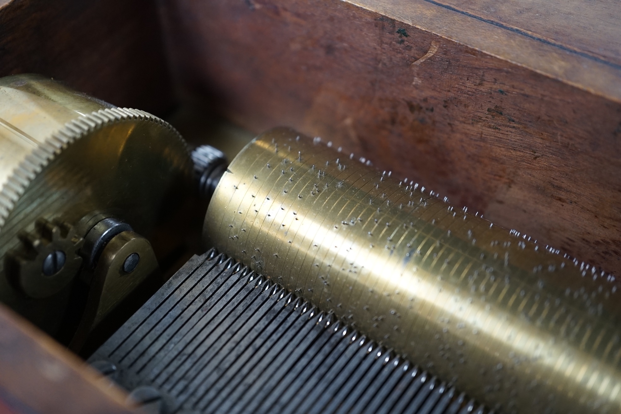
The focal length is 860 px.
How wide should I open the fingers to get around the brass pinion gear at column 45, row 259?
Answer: 1.4 centimeters
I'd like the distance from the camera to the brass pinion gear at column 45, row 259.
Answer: 14.7 centimeters
